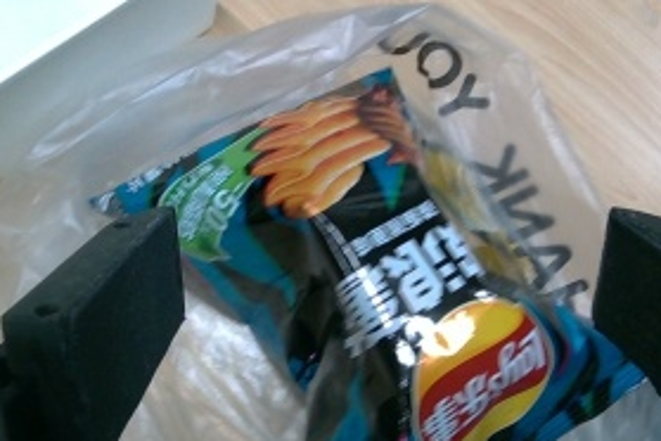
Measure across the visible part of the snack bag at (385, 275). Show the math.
Real size: about 13.3 cm
Edge pixels: (279, 359), (487, 195)
Apparent size = sqrt((487 - 279)^2 + (359 - 195)^2) = 265 px
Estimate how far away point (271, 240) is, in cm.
19.4
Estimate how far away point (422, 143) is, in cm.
28.8
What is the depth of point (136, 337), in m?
0.080
